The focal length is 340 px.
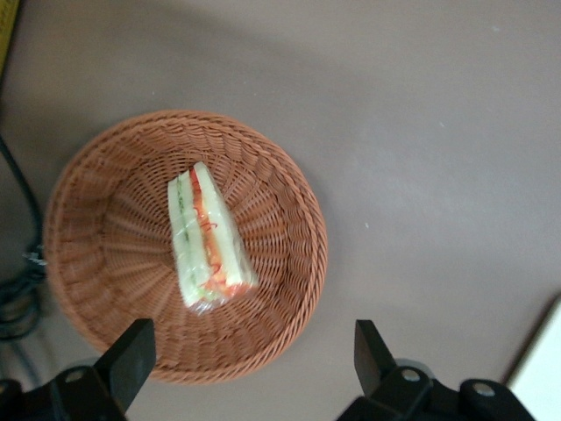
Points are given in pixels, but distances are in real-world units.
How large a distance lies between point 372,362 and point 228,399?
1.270 ft

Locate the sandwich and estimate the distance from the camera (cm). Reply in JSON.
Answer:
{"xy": [208, 238], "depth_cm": 30.1}

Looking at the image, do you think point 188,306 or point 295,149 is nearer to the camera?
point 188,306

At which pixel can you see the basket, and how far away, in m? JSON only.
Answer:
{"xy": [88, 175], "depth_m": 0.347}

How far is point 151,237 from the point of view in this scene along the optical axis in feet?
1.27

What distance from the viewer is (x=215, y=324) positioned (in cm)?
40.6

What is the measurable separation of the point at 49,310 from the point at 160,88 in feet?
0.99

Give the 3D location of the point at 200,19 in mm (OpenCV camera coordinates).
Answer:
(-89, -210, 364)

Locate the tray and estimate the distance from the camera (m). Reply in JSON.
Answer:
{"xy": [542, 373], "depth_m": 0.430}

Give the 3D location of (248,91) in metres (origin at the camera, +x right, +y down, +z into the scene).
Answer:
(-0.038, -0.137, 0.376)

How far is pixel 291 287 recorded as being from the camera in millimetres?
381

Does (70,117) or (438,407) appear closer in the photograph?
(438,407)

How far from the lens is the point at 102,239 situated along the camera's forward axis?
1.278 feet

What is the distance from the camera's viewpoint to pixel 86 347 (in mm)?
426

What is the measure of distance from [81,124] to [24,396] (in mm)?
353

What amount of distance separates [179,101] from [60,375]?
0.33m

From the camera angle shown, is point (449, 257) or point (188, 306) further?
point (449, 257)

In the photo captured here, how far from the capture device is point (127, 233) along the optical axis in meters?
0.39

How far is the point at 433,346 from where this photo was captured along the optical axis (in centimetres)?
42.7

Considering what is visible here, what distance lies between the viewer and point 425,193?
395mm
